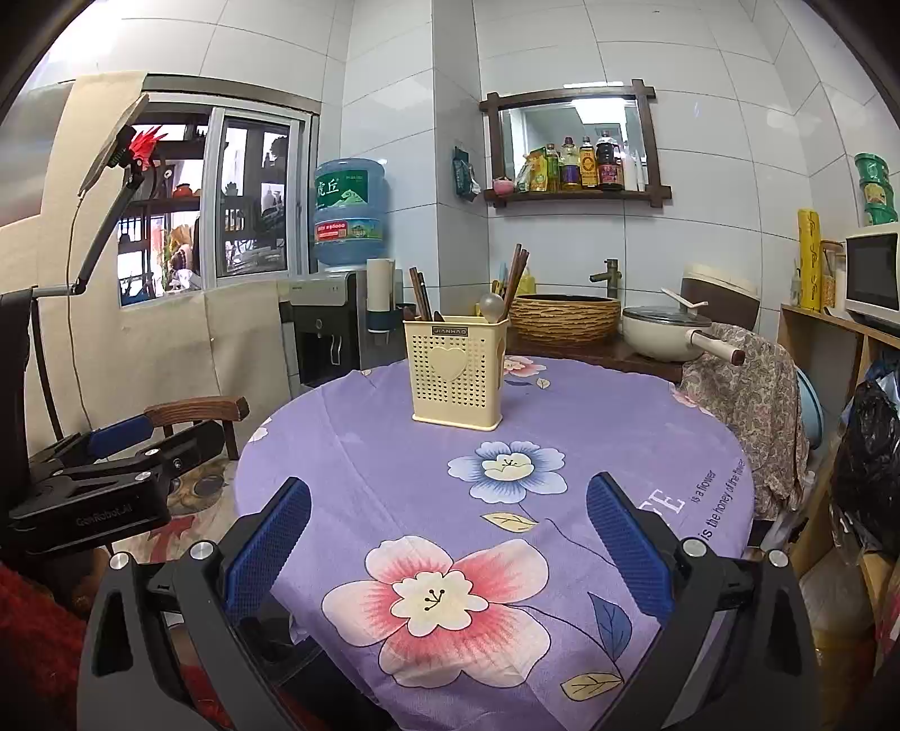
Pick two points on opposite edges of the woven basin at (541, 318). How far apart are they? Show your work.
True span ≈ 14.7 cm
Opposite edges: (564, 345), (565, 295)
Span in pixels = √((565 − 564)² + (345 − 295)²) = 50 px
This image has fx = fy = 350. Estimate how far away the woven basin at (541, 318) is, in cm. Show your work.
Distance from the camera = focal length × true span ÷ span in pixels = 350 × 14.7 ÷ 50 = 102.9 cm
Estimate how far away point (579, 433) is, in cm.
45.9
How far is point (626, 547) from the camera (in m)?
0.082
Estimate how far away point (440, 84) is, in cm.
96.9
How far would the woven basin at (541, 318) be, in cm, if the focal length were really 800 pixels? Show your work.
Distance from the camera = focal length × true span ÷ span in pixels = 800 × 14.7 ÷ 50 = 235.2 cm
